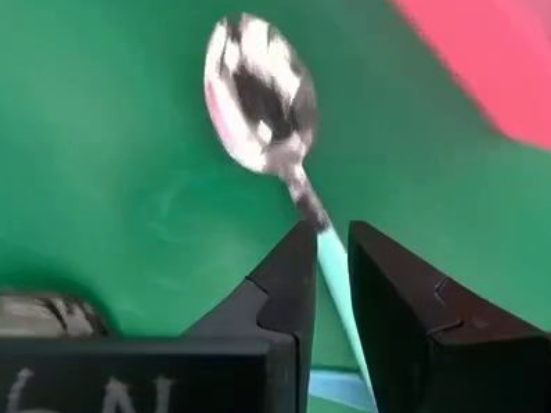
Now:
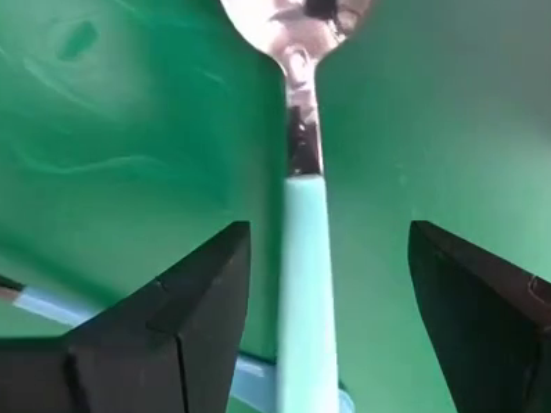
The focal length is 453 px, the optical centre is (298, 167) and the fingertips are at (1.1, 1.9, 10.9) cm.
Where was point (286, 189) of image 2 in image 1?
[317, 242]
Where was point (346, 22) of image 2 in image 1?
[304, 136]
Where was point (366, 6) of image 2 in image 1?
[317, 124]
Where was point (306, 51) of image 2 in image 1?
[289, 161]
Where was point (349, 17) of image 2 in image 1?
[305, 132]
